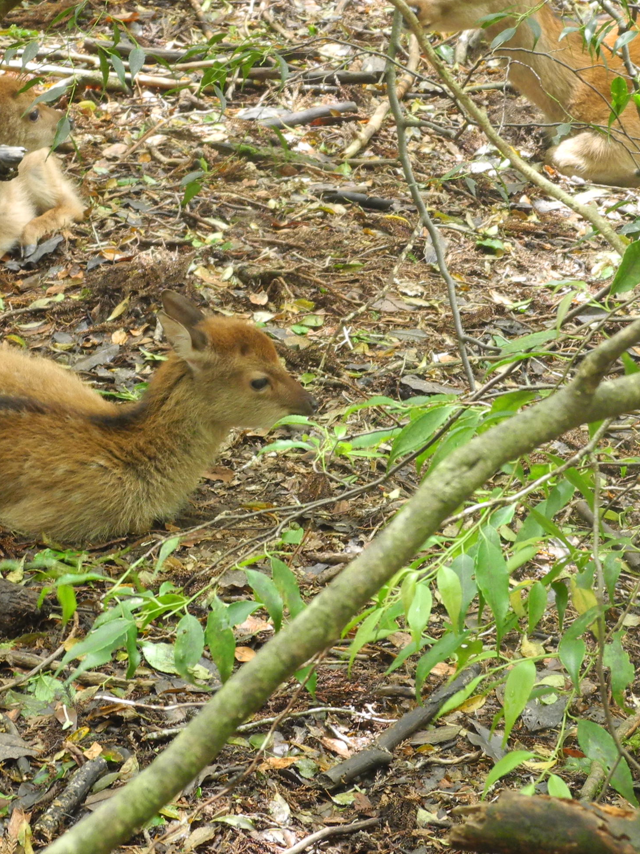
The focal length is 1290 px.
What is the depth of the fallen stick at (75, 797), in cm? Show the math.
Edge pixels: (103, 757), (42, 835)
Actual size ≈ 27.2 cm
Size in pixels = √((103 - 42)² + (835 - 757)²) = 99 px
Distance from the camera = focal length · actual size / size in pixels = 1290 · 27.2 / 99 = 354.4 cm
